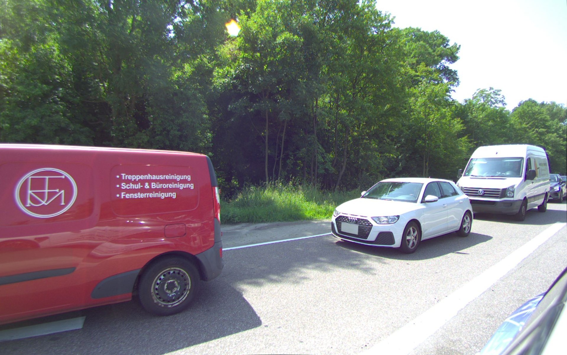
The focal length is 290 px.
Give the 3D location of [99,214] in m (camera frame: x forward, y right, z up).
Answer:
(2.83, -1.74, -0.37)

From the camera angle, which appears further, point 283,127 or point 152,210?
point 283,127

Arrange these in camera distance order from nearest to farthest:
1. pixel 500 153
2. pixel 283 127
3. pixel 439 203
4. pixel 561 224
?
1. pixel 439 203
2. pixel 561 224
3. pixel 500 153
4. pixel 283 127

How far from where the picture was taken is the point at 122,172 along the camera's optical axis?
3014 mm

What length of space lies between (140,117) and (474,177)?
14104mm

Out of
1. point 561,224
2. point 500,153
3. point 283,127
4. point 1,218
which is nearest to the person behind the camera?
point 1,218

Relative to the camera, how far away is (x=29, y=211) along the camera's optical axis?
2.60m

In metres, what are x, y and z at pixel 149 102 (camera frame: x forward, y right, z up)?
(11.21, -4.96, 2.65)

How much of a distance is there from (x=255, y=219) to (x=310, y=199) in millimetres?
3098

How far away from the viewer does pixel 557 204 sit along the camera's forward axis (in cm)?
1388

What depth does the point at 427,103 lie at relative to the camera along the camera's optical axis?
30.6 m

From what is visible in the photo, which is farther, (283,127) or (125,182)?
(283,127)

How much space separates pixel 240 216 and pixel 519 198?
8.79m

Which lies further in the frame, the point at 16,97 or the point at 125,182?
the point at 16,97

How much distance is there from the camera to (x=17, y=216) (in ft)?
8.46

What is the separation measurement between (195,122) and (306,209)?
560 centimetres

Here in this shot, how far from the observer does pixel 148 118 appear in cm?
1074

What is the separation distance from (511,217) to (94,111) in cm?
1632

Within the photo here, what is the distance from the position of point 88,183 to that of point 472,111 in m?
50.3

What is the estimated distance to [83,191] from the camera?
111 inches

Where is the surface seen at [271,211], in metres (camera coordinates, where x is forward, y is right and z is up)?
(9.72, -0.28, -1.17)

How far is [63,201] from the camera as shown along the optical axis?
2.73 meters

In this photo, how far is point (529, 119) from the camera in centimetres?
5618
